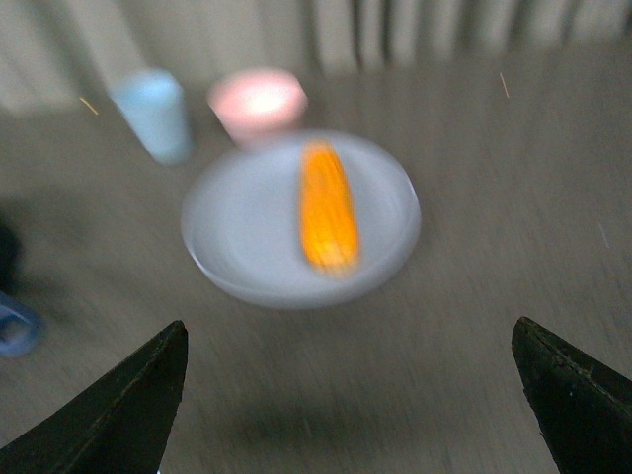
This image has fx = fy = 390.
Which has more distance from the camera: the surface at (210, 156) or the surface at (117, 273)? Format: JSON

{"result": "surface at (210, 156)"}

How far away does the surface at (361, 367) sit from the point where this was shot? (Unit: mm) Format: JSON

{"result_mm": 295}

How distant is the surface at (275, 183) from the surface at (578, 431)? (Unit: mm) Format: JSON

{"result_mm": 388}

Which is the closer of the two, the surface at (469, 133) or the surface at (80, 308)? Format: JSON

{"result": "surface at (80, 308)"}

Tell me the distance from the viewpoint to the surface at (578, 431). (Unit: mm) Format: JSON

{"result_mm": 78}

